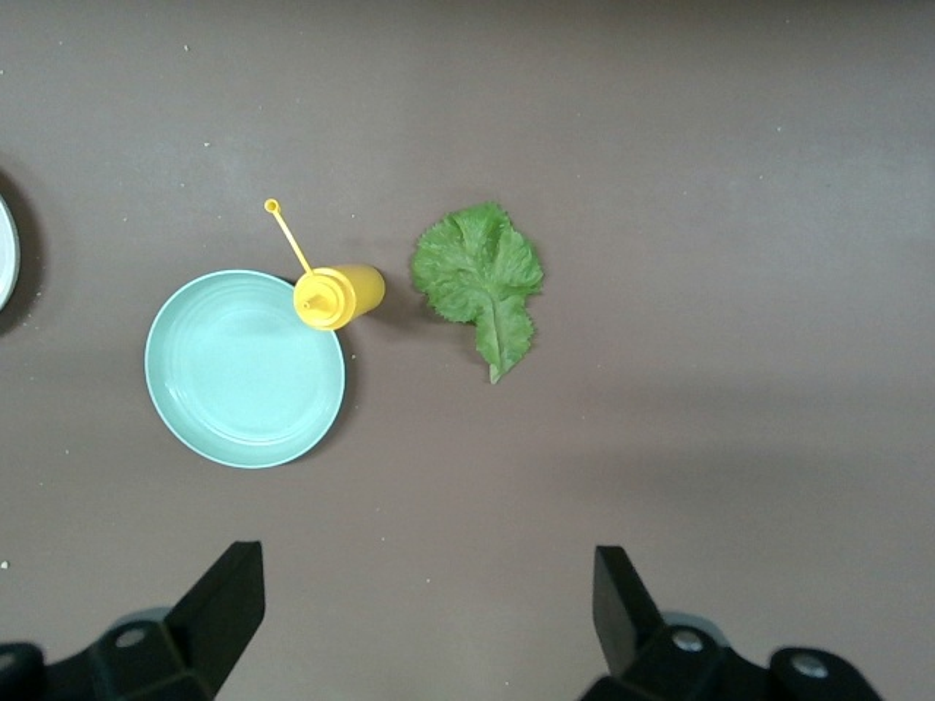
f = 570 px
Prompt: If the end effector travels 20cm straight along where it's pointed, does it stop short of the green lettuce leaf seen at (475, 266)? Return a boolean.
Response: True

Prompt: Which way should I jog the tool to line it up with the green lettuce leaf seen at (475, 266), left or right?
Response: Right

